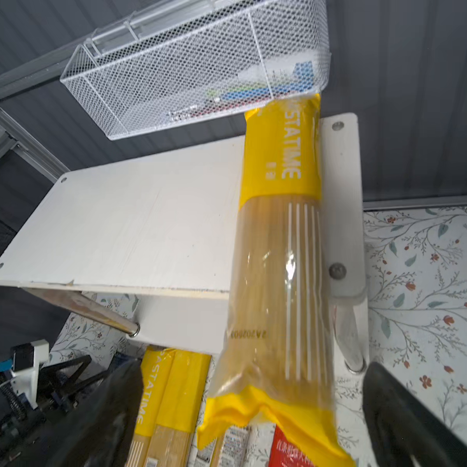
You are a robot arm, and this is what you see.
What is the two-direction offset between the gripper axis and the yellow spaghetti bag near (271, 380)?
0.8 centimeters to the right; 3.6 centimeters down
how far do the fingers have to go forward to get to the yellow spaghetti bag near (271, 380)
approx. 2.5 centimeters
